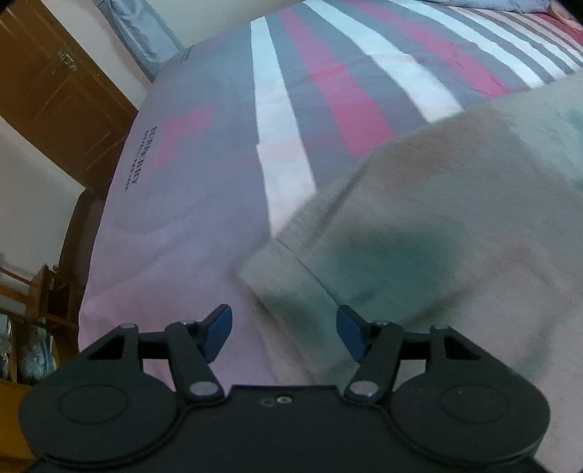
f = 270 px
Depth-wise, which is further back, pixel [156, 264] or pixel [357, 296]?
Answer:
Pixel [156, 264].
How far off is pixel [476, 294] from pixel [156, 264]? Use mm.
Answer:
About 329mm.
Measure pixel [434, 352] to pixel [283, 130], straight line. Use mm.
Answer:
About 321mm.
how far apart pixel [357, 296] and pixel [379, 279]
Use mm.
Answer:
About 21mm.
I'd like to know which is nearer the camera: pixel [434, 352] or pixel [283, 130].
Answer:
Pixel [434, 352].
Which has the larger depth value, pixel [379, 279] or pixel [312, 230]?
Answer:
Pixel [312, 230].
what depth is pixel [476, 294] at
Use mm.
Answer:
About 158mm.
